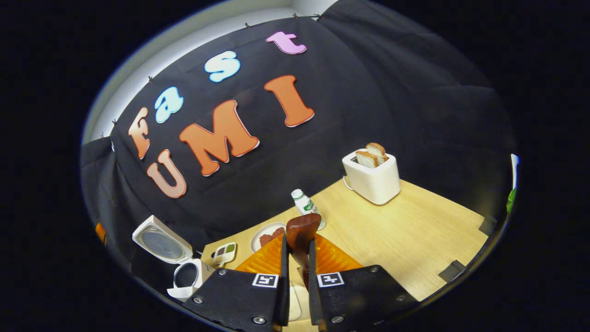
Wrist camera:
<question>How far into the scene is the wooden spoon at (300, 233), counting from the camera?</question>
<answer>10.7 cm</answer>
<question>What's the distance to the point at (371, 111) from the camera position?</question>
<answer>75.2 cm</answer>
<question>Judging from the image, how far is the wooden spoon at (300, 233) from the point at (348, 130)?</question>
<answer>78.3 cm</answer>
<question>Work out how far the point at (326, 151) is from the camera's viewpoint.</question>
<answer>78.6 cm</answer>
<question>Give the depth of the point at (170, 173) relative to the camera.</question>
<answer>66.8 cm</answer>
<question>In this picture, how far from the camera is the point at (358, 70)?</question>
<answer>65.9 cm</answer>
<question>The point at (348, 130) or the point at (298, 217): which one is farther away from the camera?</question>
<answer>the point at (348, 130)</answer>
<question>What's the distance from my viewpoint to the point at (248, 188)?</question>
<answer>78.4 cm</answer>
